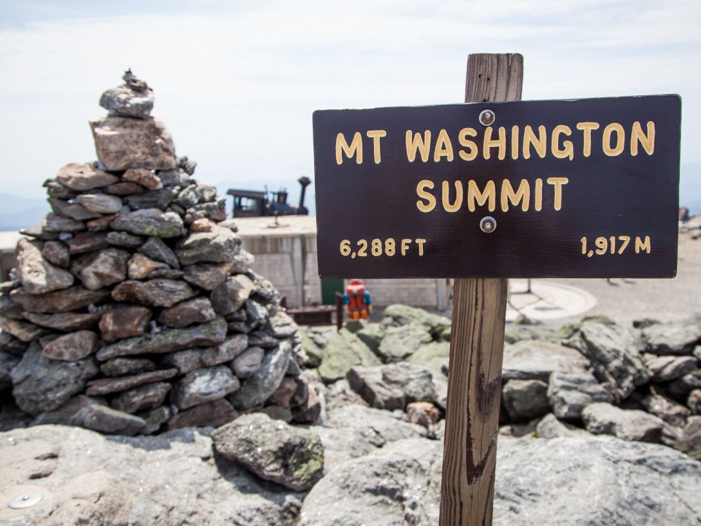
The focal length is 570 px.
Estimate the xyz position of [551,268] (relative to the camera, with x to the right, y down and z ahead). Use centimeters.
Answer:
(100, 3, 280)

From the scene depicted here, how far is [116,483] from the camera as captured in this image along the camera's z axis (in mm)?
4640

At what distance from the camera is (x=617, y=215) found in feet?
9.04

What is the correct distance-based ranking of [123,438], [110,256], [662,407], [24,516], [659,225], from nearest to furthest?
1. [659,225]
2. [24,516]
3. [123,438]
4. [110,256]
5. [662,407]

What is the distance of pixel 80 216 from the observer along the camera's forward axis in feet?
23.6

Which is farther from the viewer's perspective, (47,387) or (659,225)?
(47,387)

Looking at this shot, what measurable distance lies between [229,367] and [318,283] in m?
14.4

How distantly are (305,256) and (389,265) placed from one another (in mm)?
18730

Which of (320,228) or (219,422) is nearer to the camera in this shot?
(320,228)

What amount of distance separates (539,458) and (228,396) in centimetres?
408

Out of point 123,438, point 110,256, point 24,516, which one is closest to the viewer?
point 24,516

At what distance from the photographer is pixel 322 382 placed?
395 inches

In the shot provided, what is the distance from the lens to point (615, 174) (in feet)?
9.00

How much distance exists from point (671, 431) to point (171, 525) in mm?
6608

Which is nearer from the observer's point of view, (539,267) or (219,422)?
(539,267)

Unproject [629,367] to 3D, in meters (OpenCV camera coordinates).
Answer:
(4.49, 1.69, 9.00)

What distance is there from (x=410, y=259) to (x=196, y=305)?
16.0 ft

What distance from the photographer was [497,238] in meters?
2.81

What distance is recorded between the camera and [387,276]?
9.75ft

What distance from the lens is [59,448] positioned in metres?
5.35

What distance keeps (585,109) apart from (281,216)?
2439 cm

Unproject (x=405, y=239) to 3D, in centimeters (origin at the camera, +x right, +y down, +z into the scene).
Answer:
(29, -12, 289)

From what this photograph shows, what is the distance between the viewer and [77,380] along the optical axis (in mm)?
6771
